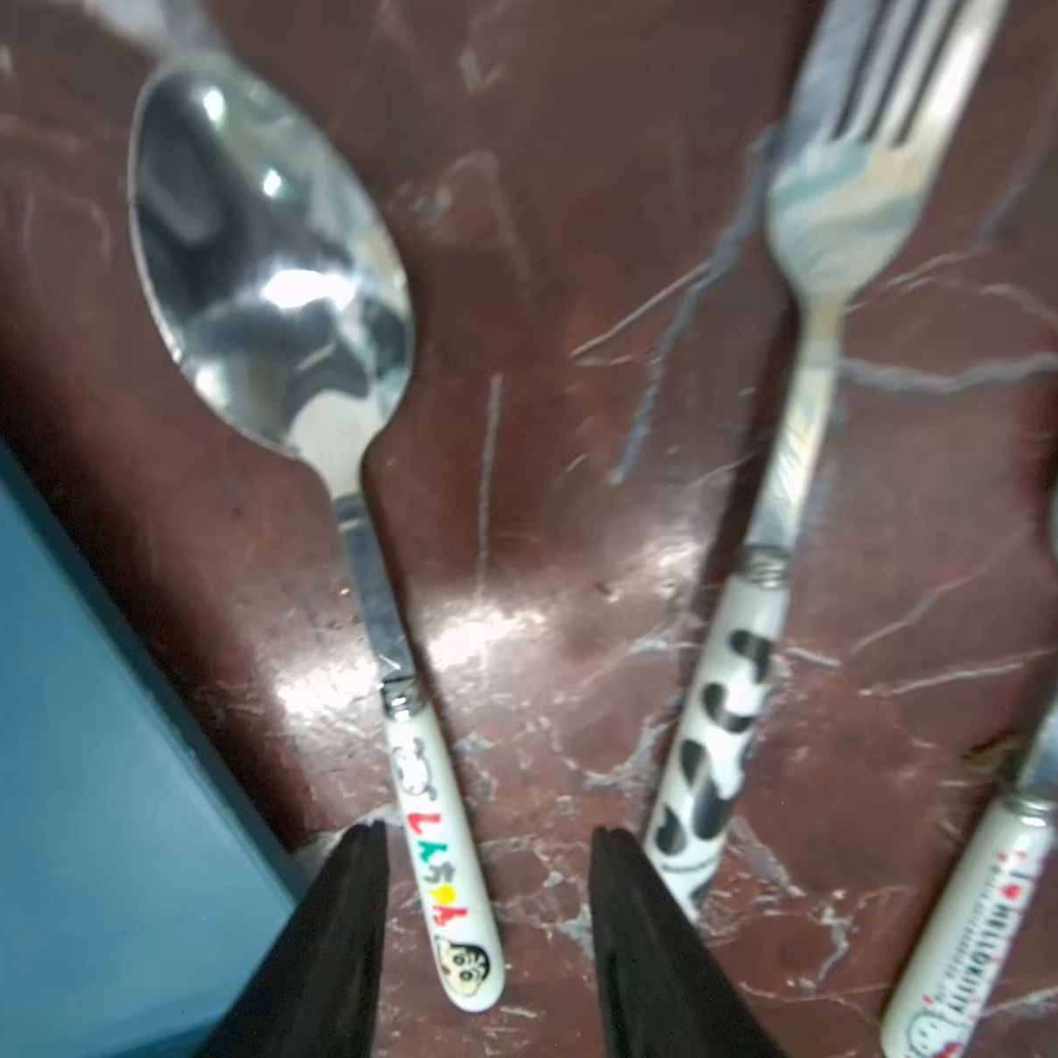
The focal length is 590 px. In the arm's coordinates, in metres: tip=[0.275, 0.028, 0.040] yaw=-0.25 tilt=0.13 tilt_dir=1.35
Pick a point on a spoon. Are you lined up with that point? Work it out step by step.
Spoon: pixel (265, 258)
Spot straight below the gripper: (489, 719)
Gap right in the picture ≈ -0.033 m
Gap up in the picture ≈ 0.084 m
Picture right, in the arm's axes = (cos(yaw), sin(yaw)) = (cos(-0.25), sin(-0.25)) = (0.969, -0.247)
Picture up, in the arm's axes = (-sin(yaw), cos(yaw)) = (0.247, 0.969)
Move = gap right * picture right + gap up * picture up = -0.033 * (0.969, -0.247) + 0.084 * (0.247, 0.969) = (-0.011, 0.090) m
Goal = tip + move = (0.275, 0.028) + (-0.011, 0.090) = (0.264, 0.118) m
Distance to move = sqrt((-0.011)^2 + 0.090^2) = 0.091 m
Lined up (within 0.02 m)? 0.091 >= 0.02, so no
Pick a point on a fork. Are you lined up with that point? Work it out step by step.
Fork: pixel (889, 75)
Spot straight below the gripper: (489, 719)
Gap right in the picture ≈ 0.055 m
Gap up in the picture ≈ 0.107 m
Picture right, in the arm's axes = (cos(yaw), sin(yaw)) = (cos(-0.25), sin(-0.25)) = (0.969, -0.247)
Picture up, in the arm's axes = (-sin(yaw), cos(yaw)) = (0.247, 0.969)
Move = gap right * picture right + gap up * picture up = 0.055 * (0.969, -0.247) + 0.107 * (0.247, 0.969) = (0.080, 0.090) m
Goal = tip + move = (0.275, 0.028) + (0.080, 0.090) = (0.355, 0.118) m
Distance to move = sqrt(0.080^2 + 0.090^2) = 0.120 m
Lined up (within 0.02 m)? 0.120 >= 0.02, so no
